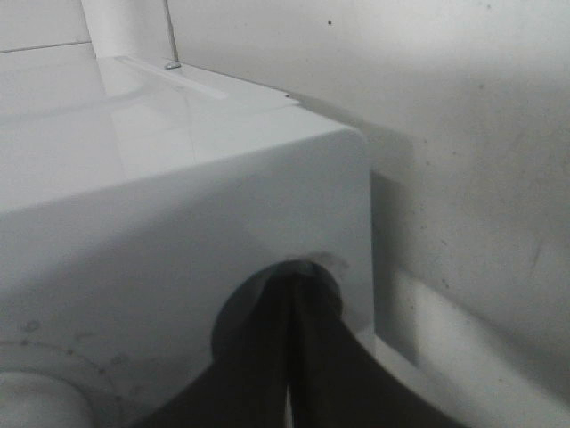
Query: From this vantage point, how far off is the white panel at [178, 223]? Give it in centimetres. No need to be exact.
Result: around 9 centimetres
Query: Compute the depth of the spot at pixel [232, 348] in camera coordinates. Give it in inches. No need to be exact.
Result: around 3 inches
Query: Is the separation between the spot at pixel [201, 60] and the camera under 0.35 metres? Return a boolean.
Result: true
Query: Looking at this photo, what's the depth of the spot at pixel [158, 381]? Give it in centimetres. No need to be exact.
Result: around 10 centimetres
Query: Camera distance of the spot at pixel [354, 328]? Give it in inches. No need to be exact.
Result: around 5 inches
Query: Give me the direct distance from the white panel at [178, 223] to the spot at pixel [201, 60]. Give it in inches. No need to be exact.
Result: around 8 inches
